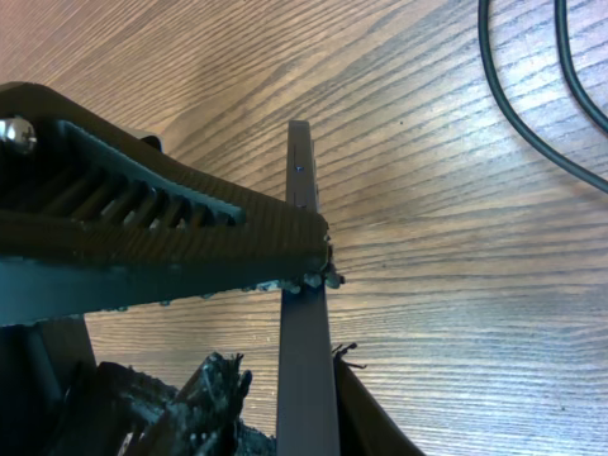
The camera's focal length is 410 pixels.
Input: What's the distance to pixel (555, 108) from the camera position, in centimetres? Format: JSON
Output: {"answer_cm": 21.3}
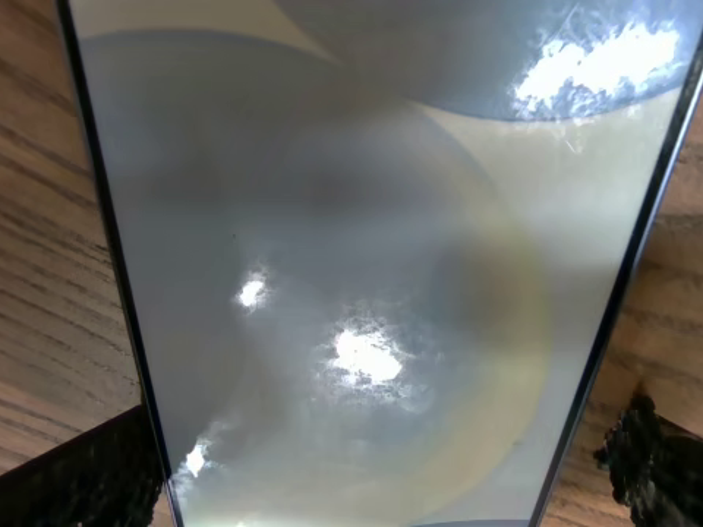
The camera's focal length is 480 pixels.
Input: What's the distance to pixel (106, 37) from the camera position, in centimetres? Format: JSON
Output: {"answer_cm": 6.5}
